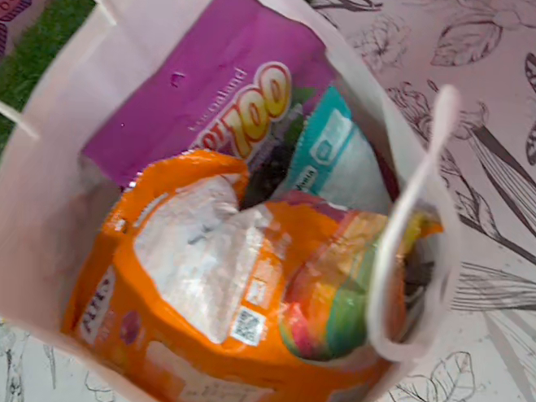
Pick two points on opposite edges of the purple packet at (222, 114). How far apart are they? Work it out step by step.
Physical span ~ 7.4 cm
Edge pixels: (163, 63), (269, 155)
Span in pixels = sqrt((269 - 163)**2 + (155 - 63)**2) = 140 px
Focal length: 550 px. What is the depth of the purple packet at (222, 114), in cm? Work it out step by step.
Distance = focal length * physical span / span in pixels = 550 * 7.4 / 140 = 29.1 cm
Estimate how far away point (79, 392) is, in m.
0.472
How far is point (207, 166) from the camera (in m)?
0.251
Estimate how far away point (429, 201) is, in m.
0.217
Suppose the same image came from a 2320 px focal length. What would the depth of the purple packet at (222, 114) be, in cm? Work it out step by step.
Distance = focal length * physical span / span in pixels = 2320 * 7.4 / 140 = 122.6 cm
